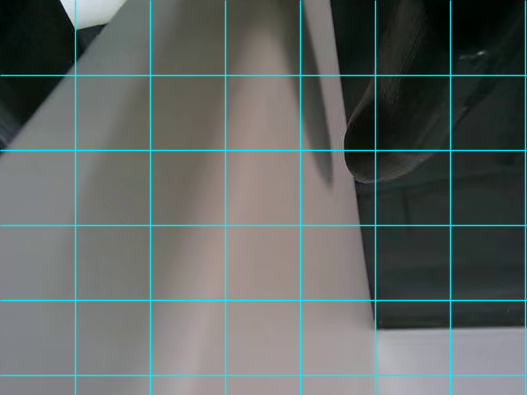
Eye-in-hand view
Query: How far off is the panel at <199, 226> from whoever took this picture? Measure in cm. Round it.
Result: 5 cm
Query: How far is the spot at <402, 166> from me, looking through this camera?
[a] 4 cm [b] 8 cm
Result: [b]
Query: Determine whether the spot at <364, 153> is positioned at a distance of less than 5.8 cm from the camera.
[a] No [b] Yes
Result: [a]
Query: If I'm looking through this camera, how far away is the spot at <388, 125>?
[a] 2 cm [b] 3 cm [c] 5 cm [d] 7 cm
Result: [d]
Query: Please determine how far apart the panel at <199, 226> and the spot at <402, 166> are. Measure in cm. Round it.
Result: 5 cm
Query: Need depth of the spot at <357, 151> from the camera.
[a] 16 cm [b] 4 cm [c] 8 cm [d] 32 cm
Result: [c]
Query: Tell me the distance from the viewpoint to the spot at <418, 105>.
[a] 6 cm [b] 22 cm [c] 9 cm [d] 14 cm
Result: [a]
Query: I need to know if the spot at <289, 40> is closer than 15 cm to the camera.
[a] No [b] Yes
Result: [b]
